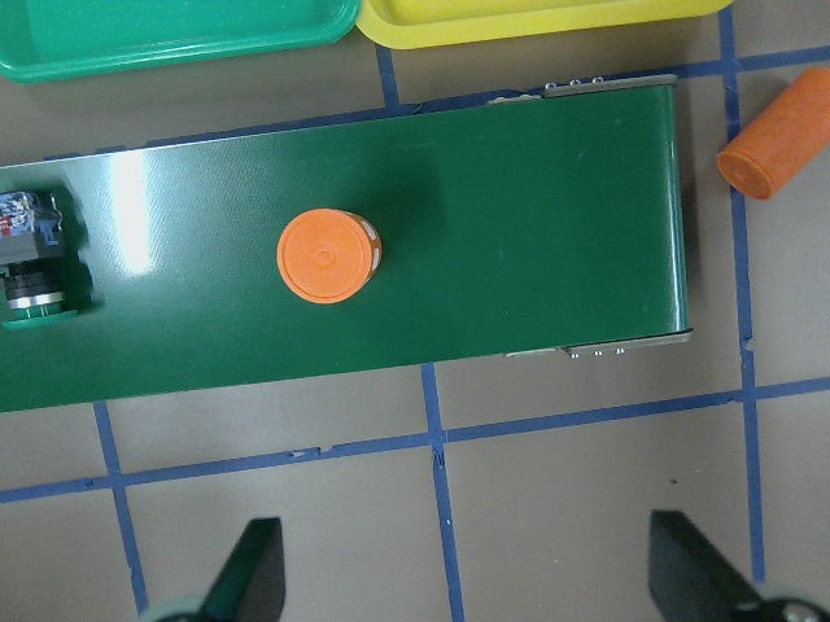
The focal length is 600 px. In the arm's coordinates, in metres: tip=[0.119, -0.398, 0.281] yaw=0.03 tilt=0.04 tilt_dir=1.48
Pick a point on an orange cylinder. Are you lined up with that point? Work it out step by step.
Orange cylinder: at (330, 246)
Spot straight below the gripper: (433, 360)
Offset right in the picture ≈ -0.054 m
Offset up in the picture ≈ 0.081 m
Picture right, in the arm's axes = (cos(yaw), sin(yaw)) = (cos(0.03), sin(0.03)) = (1.000, 0.030)
Picture up, in the arm's axes = (-sin(yaw), cos(yaw)) = (-0.030, 1.000)
Move = offset right * picture right + offset up * picture up = -0.054 * (1.000, 0.030) + 0.081 * (-0.030, 1.000) = (-0.056, 0.079) m
Goal = tip + move = (0.119, -0.398) + (-0.056, 0.079) = (0.063, -0.319) m
Distance to move = sqrt((-0.056)^2 + 0.079^2) = 0.097 m
Lined up (within 0.02 m)? 0.097 >= 0.02, so no
